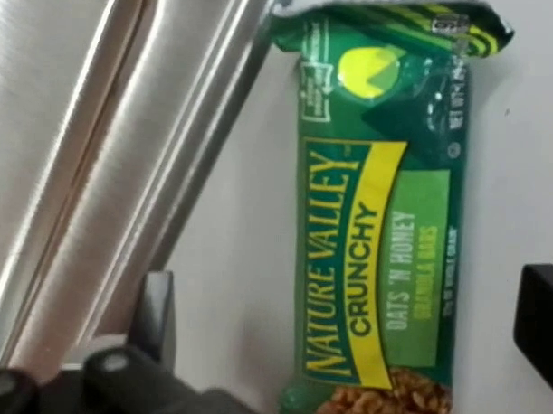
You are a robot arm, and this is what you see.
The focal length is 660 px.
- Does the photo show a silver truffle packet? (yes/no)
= no
